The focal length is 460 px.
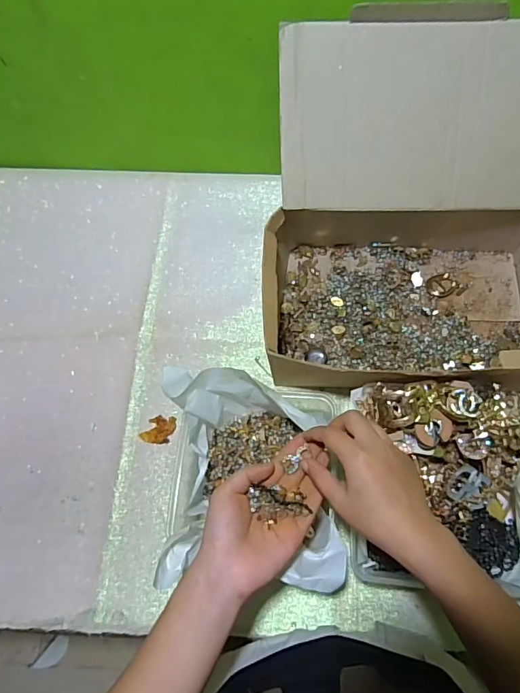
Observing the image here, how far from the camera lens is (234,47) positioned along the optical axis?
0.52 metres

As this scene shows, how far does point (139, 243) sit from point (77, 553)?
0.40 m

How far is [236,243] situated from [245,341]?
154 millimetres

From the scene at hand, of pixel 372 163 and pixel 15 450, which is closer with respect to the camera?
pixel 372 163

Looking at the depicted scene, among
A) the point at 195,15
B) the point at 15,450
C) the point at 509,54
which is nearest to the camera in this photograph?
the point at 509,54

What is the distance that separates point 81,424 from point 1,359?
144 millimetres

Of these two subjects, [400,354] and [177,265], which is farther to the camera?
[177,265]

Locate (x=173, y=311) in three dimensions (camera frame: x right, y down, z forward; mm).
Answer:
(-111, -46, 624)

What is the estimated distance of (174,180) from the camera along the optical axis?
2.310 feet

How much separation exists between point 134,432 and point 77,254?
27.5cm

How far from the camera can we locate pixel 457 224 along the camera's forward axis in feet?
1.85

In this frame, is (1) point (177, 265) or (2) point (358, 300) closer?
(2) point (358, 300)

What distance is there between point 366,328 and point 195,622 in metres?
0.37

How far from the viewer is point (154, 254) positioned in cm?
66.1

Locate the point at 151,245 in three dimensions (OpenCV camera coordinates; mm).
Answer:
(-148, -142, 665)

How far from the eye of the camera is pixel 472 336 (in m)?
0.55

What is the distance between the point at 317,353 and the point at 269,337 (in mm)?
109

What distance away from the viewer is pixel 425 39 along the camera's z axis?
46.1 cm

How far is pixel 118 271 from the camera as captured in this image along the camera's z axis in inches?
25.93

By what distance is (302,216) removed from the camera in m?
0.54

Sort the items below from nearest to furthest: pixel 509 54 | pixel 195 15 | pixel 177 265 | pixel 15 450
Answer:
pixel 509 54 < pixel 195 15 < pixel 15 450 < pixel 177 265

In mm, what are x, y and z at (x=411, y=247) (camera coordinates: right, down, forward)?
(208, -134, 599)

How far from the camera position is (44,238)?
68.6cm
